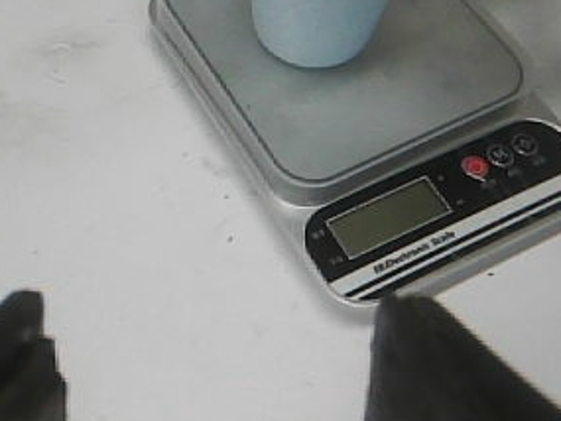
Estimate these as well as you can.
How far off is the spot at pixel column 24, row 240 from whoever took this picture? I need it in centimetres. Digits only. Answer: 42.8
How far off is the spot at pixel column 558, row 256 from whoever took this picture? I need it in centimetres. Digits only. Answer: 44.8
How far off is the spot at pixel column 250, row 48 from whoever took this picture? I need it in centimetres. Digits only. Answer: 44.8
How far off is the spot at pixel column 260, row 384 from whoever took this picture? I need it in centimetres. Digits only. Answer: 40.4
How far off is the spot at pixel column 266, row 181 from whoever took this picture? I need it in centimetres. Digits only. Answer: 42.8
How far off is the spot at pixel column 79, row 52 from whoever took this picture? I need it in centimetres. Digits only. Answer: 48.7
